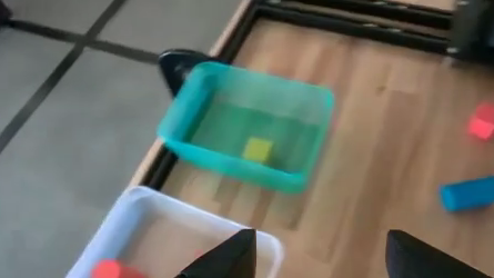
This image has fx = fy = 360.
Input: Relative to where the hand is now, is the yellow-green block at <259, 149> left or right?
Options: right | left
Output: left
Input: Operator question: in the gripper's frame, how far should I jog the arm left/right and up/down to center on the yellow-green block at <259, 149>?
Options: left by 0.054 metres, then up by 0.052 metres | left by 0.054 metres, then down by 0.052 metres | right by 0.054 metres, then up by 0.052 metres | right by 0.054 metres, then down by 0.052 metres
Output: left by 0.054 metres, then down by 0.052 metres
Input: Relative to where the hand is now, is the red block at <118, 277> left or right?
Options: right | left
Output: left
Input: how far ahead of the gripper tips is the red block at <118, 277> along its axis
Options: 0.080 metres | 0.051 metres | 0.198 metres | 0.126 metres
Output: 0.198 metres
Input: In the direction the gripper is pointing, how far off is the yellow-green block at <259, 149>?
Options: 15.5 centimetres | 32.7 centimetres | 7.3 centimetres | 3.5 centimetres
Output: 32.7 centimetres
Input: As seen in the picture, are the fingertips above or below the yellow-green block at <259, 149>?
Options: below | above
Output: below
